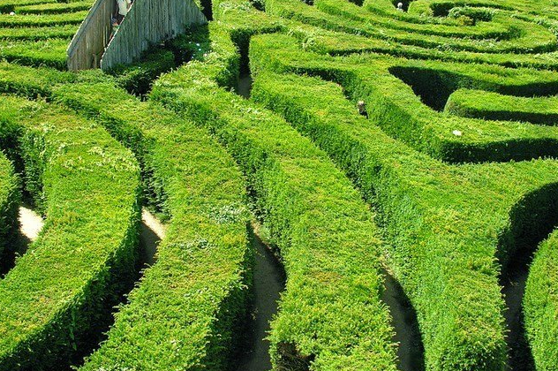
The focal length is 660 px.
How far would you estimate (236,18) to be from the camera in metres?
22.3

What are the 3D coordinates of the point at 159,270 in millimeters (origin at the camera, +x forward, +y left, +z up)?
(10047, 1834, -1306)

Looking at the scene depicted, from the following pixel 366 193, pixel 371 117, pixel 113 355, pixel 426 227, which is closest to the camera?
pixel 113 355

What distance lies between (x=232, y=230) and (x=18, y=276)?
135 inches

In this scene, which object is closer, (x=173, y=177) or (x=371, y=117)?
(x=173, y=177)

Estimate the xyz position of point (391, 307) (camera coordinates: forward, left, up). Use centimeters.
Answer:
(1214, -208, -226)

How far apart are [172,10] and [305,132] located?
7733 millimetres

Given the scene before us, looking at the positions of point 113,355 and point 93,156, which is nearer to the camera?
point 113,355

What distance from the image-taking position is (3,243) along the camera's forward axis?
11.6m

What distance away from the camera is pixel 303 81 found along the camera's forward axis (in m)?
17.4

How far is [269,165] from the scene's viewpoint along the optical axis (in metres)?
13.4

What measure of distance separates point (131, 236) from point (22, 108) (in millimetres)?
5564

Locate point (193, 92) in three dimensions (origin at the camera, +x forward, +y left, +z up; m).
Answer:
(16.34, 2.12, 2.32)

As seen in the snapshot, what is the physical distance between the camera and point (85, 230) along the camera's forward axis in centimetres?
1078

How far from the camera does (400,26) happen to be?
22502 millimetres

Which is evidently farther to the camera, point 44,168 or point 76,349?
point 44,168

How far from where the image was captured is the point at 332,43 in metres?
20.1

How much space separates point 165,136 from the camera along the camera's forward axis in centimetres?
1411

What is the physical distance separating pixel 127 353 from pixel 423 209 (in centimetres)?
599

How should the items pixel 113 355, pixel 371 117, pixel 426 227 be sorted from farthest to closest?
pixel 371 117
pixel 426 227
pixel 113 355

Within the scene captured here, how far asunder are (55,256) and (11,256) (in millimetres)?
2423

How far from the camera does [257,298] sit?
12148mm

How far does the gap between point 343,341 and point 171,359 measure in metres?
2.35
